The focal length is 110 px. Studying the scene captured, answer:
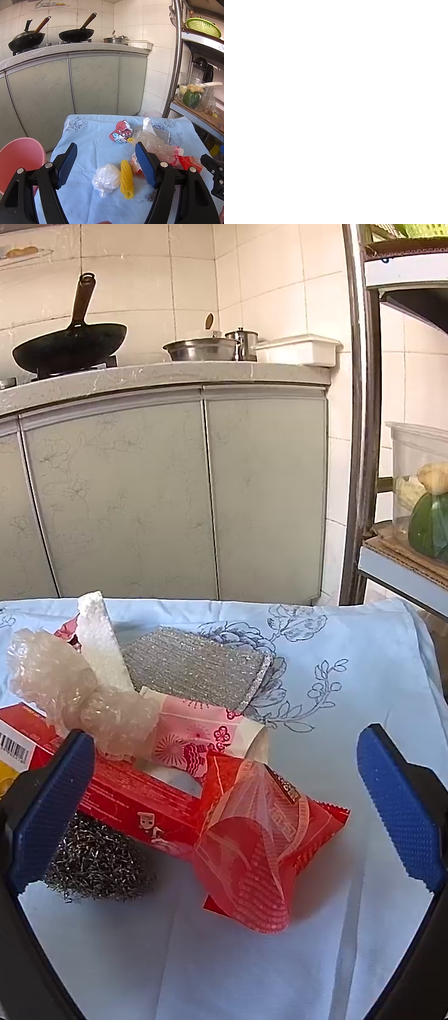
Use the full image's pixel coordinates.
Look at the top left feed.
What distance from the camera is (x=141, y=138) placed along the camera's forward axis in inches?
7.69

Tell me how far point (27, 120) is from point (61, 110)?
9.93 inches

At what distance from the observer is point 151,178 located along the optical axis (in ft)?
0.220

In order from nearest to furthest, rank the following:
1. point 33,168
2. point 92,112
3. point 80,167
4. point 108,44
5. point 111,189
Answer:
point 111,189 → point 80,167 → point 33,168 → point 108,44 → point 92,112

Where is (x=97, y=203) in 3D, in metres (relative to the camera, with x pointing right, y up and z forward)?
(-0.027, -0.184, 0.153)

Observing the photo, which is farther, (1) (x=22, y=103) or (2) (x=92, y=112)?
(2) (x=92, y=112)

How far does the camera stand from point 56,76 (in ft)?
1.771

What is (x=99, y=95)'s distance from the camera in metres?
0.804

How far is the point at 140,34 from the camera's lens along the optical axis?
2.882 feet

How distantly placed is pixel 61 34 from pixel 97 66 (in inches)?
17.67

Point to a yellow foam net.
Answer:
[126, 179]

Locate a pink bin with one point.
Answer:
(16,162)

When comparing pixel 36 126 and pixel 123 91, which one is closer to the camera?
pixel 36 126

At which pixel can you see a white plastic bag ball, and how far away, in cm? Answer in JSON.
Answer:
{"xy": [106, 179], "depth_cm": 16.8}

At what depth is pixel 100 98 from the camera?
32.38 inches

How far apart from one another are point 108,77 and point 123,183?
0.733 m

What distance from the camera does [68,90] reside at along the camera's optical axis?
63.4 cm

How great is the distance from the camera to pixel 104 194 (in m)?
0.156

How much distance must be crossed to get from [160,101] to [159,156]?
3.132ft

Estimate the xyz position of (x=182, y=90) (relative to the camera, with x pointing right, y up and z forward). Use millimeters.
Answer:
(386, 119, 483)

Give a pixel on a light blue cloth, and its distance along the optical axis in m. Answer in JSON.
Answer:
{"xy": [90, 138], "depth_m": 0.315}
